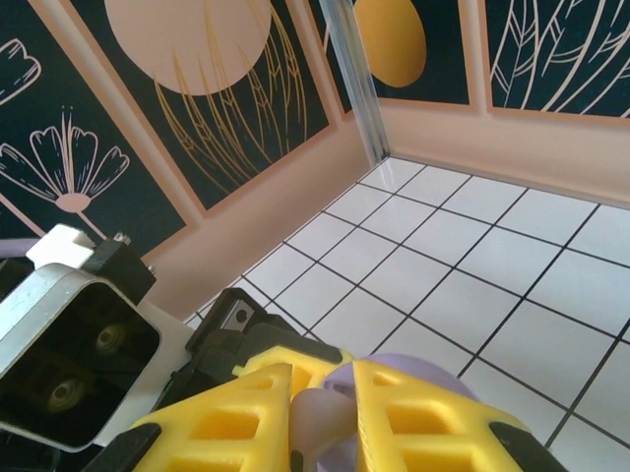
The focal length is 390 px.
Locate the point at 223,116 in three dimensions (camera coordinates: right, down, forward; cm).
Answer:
(-15.5, -21.1, 66.3)

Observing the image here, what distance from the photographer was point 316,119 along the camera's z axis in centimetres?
77.6

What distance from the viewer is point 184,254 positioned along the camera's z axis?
697 mm

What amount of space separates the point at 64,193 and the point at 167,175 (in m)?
0.150

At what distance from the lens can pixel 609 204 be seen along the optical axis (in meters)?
0.533

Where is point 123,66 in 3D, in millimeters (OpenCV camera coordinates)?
(-274, -250, 553)

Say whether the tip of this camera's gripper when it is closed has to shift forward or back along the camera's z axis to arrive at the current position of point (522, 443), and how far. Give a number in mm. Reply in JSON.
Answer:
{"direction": "back", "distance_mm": 36}

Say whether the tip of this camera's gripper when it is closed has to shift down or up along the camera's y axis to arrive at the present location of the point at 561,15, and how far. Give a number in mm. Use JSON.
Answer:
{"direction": "up", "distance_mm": 307}

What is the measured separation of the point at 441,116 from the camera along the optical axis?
70.6 centimetres

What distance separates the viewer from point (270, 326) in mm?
148

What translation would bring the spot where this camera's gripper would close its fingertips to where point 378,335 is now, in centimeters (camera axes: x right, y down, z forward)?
(8.1, 9.1, 41.4)

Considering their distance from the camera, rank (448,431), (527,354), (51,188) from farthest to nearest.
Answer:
(51,188), (527,354), (448,431)

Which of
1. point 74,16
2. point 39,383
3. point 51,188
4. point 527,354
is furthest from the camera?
point 51,188

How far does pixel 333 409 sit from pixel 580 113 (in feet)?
1.964

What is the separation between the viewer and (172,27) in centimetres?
57.4

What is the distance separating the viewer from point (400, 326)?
0.506 meters

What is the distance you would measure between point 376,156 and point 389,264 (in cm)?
36.7

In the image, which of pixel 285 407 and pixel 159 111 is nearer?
pixel 285 407

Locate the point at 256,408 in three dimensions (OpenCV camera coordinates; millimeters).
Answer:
(-10, 30, 69)

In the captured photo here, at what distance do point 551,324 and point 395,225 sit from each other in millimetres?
286

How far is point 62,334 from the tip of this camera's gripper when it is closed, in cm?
7.1

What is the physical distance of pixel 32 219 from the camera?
1.786 ft

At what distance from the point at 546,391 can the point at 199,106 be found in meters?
0.615

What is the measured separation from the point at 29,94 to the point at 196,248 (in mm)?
330

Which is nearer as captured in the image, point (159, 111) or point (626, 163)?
point (626, 163)

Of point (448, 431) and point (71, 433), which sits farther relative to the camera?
point (71, 433)

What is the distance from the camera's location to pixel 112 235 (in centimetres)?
61.5
